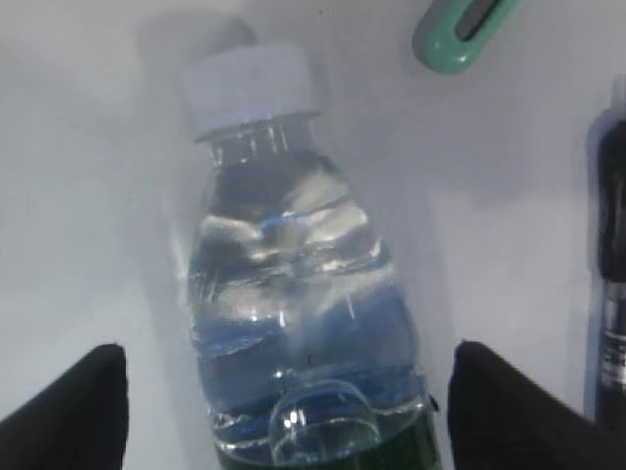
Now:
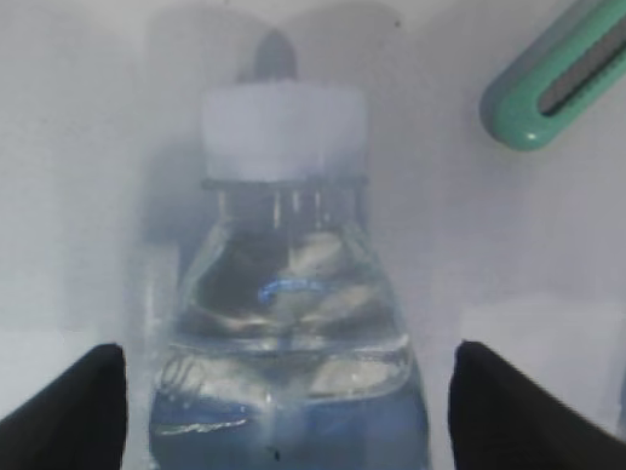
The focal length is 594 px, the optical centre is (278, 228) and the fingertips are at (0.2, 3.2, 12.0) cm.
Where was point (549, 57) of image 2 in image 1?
out of view
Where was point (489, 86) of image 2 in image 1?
[417, 28]
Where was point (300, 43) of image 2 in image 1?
[259, 24]
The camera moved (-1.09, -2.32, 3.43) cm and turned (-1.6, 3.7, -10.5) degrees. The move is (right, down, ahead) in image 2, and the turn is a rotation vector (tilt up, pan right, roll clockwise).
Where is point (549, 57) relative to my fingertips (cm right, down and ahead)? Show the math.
Match in image 1: out of view, so can't triangulate
Estimated depth ≈ 14.3 cm
Right of the camera = (x - centre x) × depth / focal length = (549 - 278) × 14.3 / 594 = 6.5 cm
Down from the camera = (y - centre y) × depth / focal length = (57 - 228) × 14.3 / 594 = -4.1 cm
From the fingertips = (right, down, depth) - fingertips = (6.5, -4.1, 14.3) - (0.2, 3.2, 12.0) = (6.3, -7.3, 2.3) cm
Is that point where the fingertips would close? no
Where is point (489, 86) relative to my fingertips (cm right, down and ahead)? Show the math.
Match in image 1: (417, 28)
Lens distortion: small
Corrected for the turn = (417, 28) rotated by (1.6, -3.7, 10.5) degrees = (414, 38)
Disparity in x = 414 - 489 = -75 px
Pixels from centre = 414 - 278 = 136 px
Depth = (focal length × move right - pixels from centre × move ahead) / disparity = (594 × (-1.09) - 136 × 3.43) / (-75) = (-647.46 - 466.48) / (-75) = -1113.94 / (-75) = 14.9 cm
Right of the camera = (x - centre x) × depth / focal length = (489 - 278) × 14.9 / 594 = 5.3 cm
Down from the camera = (y - centre y) × depth / focal length = (86 - 228) × 14.9 / 594 = -3.6 cm
From the fingertips = (right, down, depth) - fingertips = (5.3, -3.6, 14.9) - (0.2, 3.2, 12.0) = (5.1, -6.8, 2.9) cm
Is that point where the fingertips would close? no
